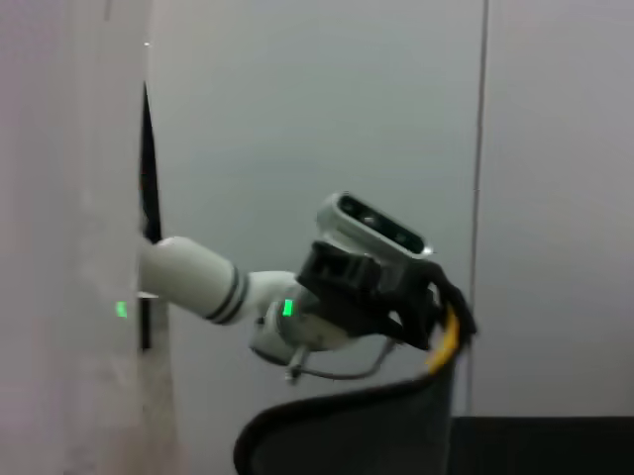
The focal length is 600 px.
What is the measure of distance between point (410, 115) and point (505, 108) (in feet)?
0.362

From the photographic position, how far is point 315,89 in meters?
0.714

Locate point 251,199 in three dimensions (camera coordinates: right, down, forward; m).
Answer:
(-0.090, -0.050, 0.742)

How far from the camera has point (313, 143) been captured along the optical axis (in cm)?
72.6

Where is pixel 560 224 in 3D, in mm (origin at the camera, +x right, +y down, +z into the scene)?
(287, -19, 734)

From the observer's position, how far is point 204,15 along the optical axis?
2.319ft

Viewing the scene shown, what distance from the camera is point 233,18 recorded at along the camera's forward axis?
2.314 feet

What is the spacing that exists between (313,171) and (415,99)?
148 millimetres

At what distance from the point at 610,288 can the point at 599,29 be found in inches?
12.19

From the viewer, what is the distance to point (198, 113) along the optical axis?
2.384 ft

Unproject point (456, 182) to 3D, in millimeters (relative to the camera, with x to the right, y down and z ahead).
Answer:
(160, -69, 725)

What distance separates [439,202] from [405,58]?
0.174 meters

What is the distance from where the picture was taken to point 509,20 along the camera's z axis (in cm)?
68.8

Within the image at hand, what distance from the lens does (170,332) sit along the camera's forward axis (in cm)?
78.8

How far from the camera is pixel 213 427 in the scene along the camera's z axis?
0.806 m

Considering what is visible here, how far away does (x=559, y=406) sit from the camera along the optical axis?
2.543 feet

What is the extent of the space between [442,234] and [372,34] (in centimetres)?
25.1

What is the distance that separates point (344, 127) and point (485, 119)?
16.7 centimetres
